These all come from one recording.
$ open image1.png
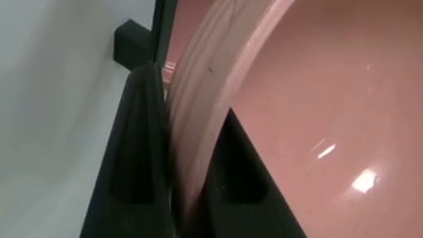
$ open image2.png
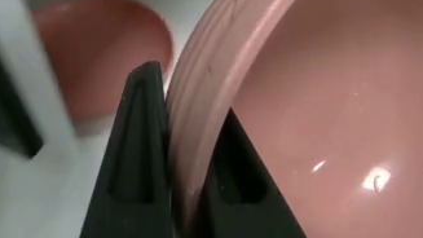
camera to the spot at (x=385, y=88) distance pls I'd estimate 17.9 cm.
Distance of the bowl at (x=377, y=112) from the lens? Estimated at 18.2 cm.
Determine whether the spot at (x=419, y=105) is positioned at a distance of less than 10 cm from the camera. no
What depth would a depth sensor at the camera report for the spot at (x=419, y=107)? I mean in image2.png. Around 18.2 cm.
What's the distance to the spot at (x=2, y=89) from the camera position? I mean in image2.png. Around 13.4 cm.
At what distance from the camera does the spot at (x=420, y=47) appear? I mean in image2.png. Somewhere near 17.0 cm.
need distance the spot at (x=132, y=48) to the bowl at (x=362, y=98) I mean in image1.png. My estimate is 9.0 cm.
